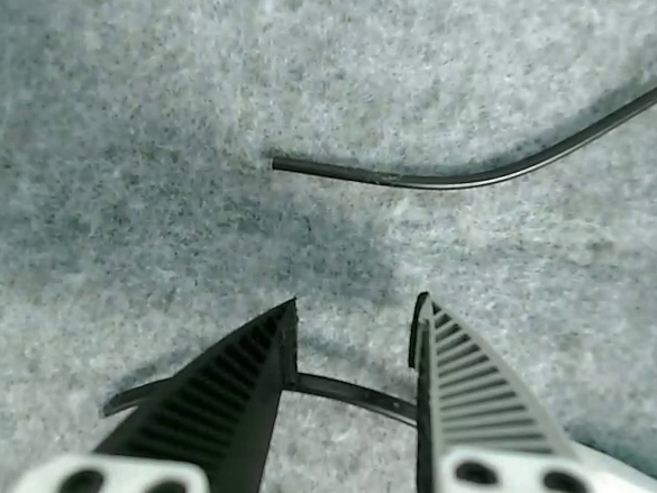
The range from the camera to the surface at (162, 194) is 13.2 cm.
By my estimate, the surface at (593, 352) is 13.6 cm from the camera.
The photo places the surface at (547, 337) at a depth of 13.5 cm.
